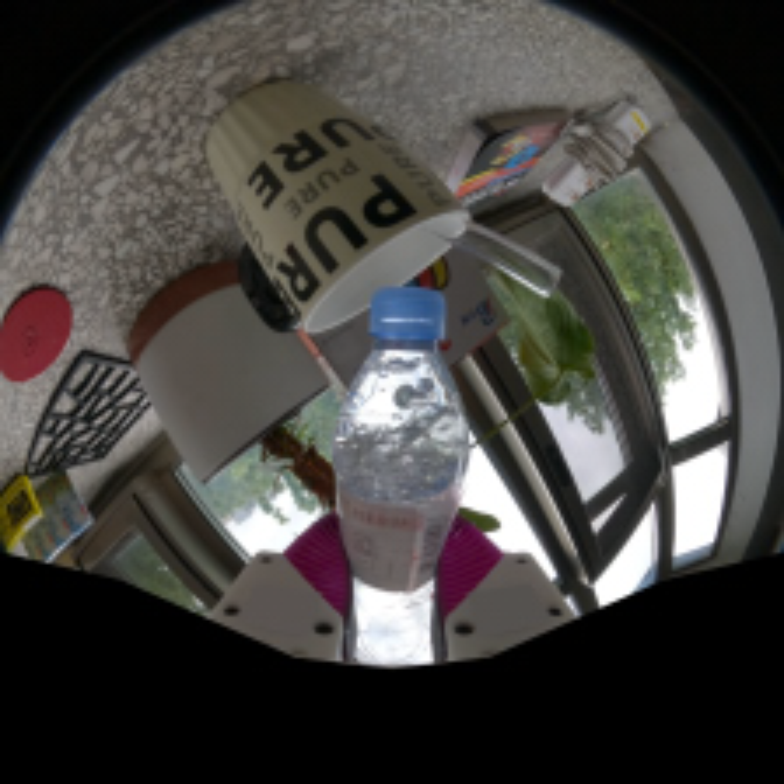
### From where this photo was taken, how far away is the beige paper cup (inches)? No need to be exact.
3 in

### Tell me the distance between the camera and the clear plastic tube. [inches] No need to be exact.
4 in

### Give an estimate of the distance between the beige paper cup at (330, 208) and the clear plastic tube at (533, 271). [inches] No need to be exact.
3 in

